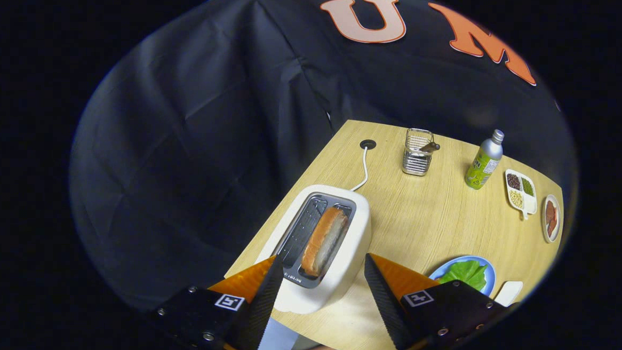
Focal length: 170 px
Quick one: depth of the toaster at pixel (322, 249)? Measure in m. 0.18 m.
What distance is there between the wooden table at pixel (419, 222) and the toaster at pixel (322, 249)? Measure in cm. 28 cm.
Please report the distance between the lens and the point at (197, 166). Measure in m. 0.60 m.
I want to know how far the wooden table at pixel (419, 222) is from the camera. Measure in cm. 33 cm.
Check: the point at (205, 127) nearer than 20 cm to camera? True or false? False.
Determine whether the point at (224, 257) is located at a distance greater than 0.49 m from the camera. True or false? True.
